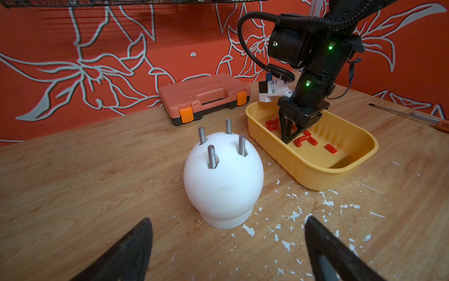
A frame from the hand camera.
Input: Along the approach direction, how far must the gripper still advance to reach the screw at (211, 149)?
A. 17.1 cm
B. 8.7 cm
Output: B. 8.7 cm
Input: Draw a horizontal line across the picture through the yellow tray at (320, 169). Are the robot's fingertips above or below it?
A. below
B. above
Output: A. below
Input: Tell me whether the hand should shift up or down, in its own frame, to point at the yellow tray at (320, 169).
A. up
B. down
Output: B. down
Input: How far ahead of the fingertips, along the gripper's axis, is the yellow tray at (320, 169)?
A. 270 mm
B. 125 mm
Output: B. 125 mm
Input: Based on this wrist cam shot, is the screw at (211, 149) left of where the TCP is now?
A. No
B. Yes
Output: B. Yes
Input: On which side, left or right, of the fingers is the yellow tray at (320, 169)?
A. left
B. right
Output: B. right
